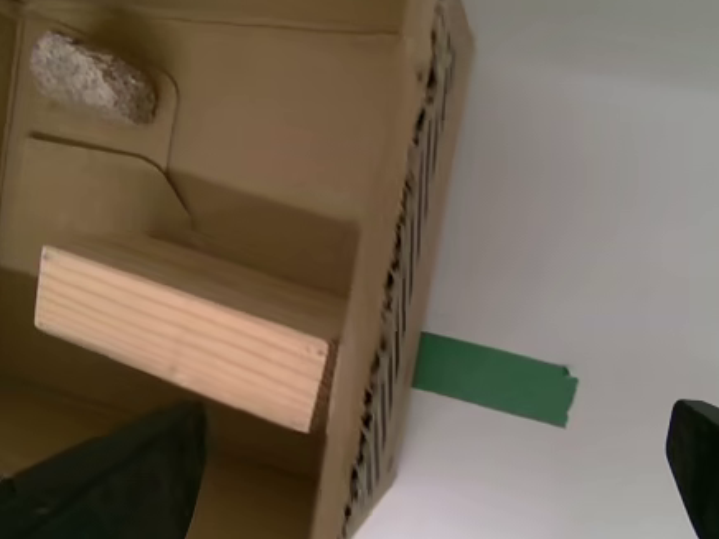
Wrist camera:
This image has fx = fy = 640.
less depth (the point at column 665, row 89 vs the point at column 70, row 529) ... the point at column 70, row 529
d(the point at column 213, row 480, the point at column 70, row 529) ... 20.9 centimetres
the point at column 408, row 444 observed depth ... 28.9 centimetres
the point at column 429, row 340 camera depth ... 28.4 centimetres
the point at column 213, row 480 distance from lens ... 26.7 centimetres
the point at column 578, row 84 depth from viewpoint ... 26.5 centimetres
sensor-to-point at column 277, row 483 distance ... 27.5 centimetres
dist the point at column 578, row 84 to the point at column 665, row 89 ... 3.4 centimetres
